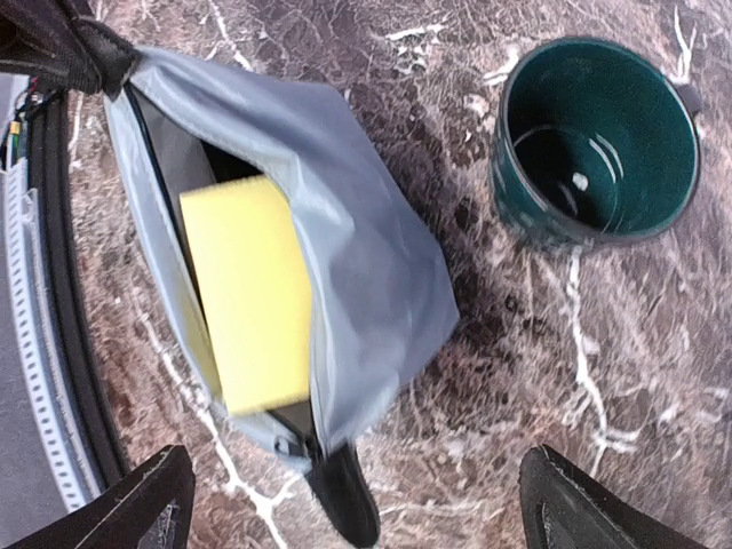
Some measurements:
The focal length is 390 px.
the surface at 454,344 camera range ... 20.9 centimetres
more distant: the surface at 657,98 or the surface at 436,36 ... the surface at 436,36
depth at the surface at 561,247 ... 16.5 centimetres
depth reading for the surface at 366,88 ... 23.1 centimetres
